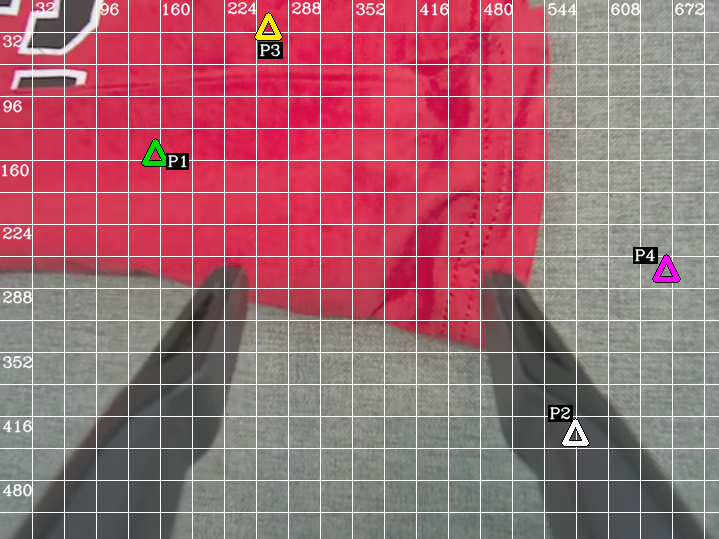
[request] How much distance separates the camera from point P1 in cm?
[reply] 17.6 centimetres
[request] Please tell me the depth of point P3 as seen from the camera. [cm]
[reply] 17.4 centimetres
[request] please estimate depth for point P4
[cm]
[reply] 15.5 centimetres
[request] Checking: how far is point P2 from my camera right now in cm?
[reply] 7.3 centimetres
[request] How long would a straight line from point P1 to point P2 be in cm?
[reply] 14.8 centimetres
